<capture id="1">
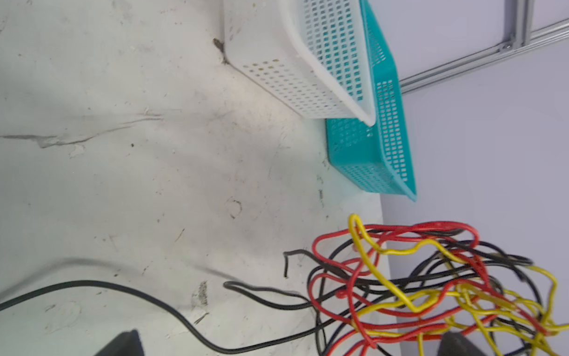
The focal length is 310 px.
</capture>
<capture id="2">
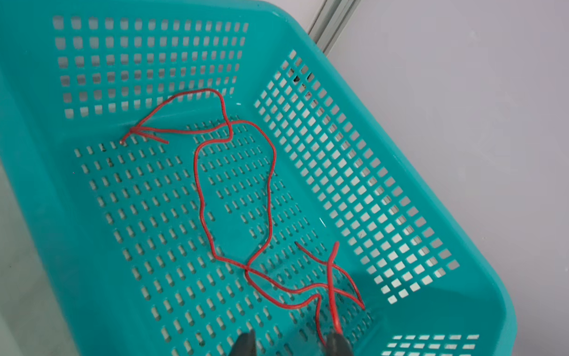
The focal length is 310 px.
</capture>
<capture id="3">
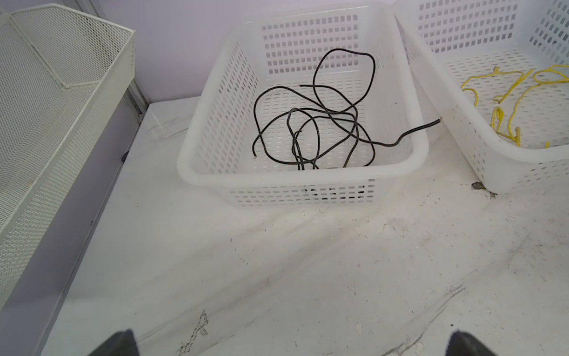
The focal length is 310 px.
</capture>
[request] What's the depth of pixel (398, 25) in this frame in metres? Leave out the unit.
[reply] 0.458
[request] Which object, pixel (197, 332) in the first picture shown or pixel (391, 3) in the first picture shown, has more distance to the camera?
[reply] pixel (391, 3) in the first picture shown
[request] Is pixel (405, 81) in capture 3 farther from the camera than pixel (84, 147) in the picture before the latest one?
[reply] Yes.
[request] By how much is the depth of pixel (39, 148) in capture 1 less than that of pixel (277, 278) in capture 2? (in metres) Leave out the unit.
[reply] 0.089
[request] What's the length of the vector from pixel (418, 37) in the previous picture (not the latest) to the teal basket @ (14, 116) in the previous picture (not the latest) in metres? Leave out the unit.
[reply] 0.411
